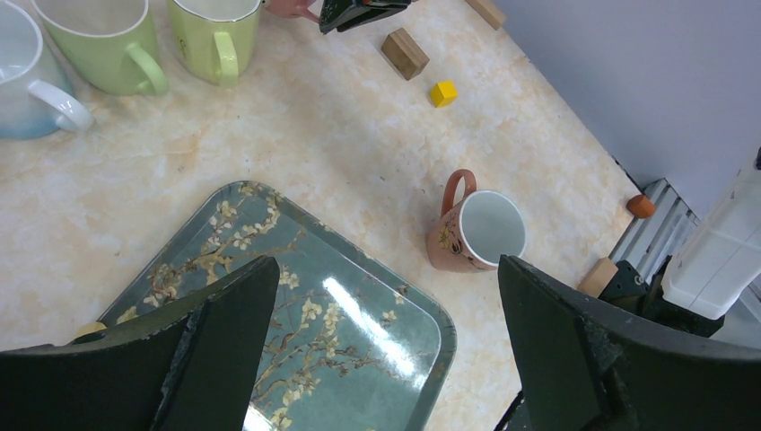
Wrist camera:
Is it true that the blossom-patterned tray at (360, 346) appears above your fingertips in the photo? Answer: No
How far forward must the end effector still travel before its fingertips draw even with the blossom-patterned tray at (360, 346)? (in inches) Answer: 3.0 in
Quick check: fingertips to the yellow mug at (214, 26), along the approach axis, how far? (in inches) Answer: 10.5 in
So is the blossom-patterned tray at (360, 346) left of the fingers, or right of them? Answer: Left
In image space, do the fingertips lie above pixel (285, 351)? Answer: Yes
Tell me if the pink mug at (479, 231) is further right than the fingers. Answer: Yes
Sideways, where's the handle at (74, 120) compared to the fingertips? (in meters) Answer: Left by 0.256 m
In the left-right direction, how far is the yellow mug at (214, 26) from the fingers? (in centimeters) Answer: Left by 15.4 cm
